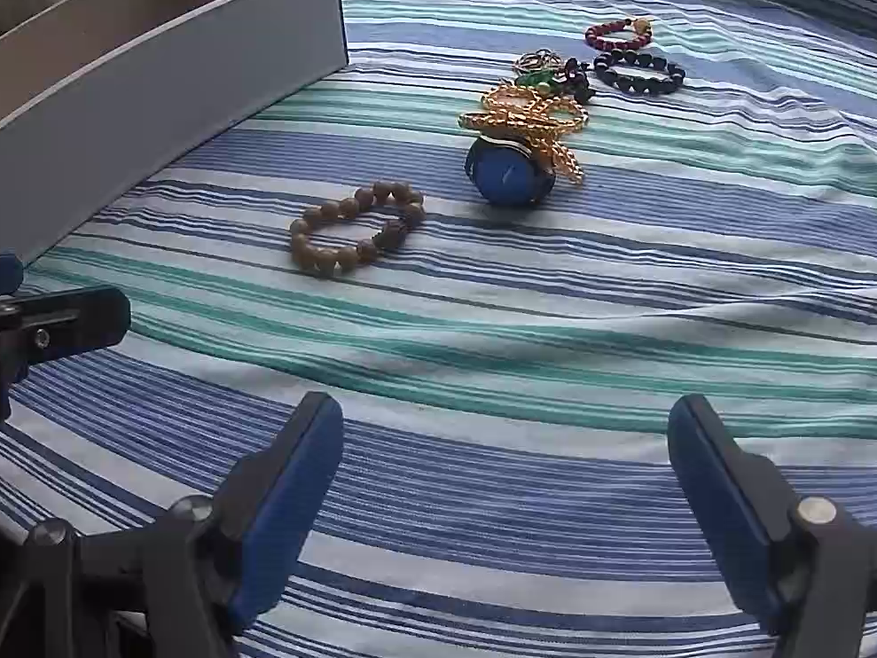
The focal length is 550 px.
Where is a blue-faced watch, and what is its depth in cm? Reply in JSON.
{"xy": [510, 172], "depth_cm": 30.4}
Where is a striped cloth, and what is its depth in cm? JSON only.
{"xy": [690, 303], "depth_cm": 27.1}
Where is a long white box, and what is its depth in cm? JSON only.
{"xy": [96, 108], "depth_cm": 27.6}
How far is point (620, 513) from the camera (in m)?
0.195
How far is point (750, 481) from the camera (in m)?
0.081
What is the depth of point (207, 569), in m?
0.063
